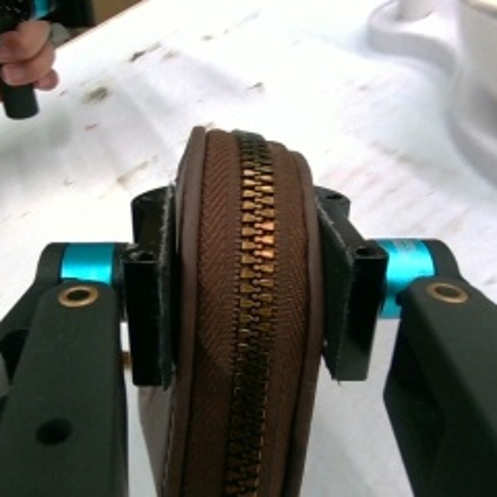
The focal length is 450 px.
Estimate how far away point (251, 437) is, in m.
0.089
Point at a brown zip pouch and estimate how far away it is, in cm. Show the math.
Location: (226, 421)
Endpoints: (181, 310), (322, 332)
Apparent span = √((322 − 181)² + (332 − 310)²) = 143 px
Actual span ≈ 2.8 cm
Distance from the camera = focal length × actual span / apparent span = 450 × 2.8 / 143 = 8.8 cm
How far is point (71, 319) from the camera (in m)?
0.068
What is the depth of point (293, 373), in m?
0.088
